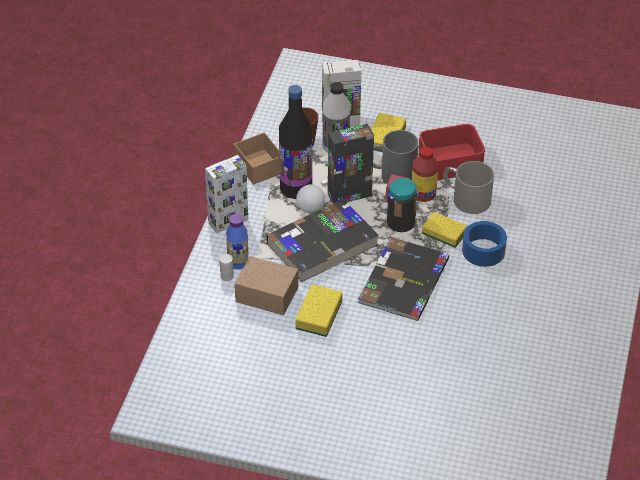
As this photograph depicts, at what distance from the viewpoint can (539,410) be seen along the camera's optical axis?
3.334m

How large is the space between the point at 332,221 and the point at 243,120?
5.217 ft

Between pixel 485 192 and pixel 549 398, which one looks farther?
pixel 485 192

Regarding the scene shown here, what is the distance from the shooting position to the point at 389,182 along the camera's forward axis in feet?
12.280

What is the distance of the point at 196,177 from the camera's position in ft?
16.451

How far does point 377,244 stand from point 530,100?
0.638 meters

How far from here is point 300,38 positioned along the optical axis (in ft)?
18.038

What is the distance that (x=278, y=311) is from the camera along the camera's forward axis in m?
3.511

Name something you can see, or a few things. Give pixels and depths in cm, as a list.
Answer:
- bottle (295, 146): 365.2 cm
- box (226, 192): 361.9 cm

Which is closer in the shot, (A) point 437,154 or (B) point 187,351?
(B) point 187,351

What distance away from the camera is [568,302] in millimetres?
3545

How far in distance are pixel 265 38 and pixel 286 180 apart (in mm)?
1847

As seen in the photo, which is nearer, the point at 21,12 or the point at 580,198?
the point at 580,198

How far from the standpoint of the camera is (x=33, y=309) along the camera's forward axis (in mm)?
4627

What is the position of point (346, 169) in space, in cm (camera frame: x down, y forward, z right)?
(-16.0, 368.5, 6.0)

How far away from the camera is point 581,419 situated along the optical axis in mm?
3318

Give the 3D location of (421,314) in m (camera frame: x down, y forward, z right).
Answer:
(0.162, 3.517, 0.221)

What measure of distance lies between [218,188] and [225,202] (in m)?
0.054
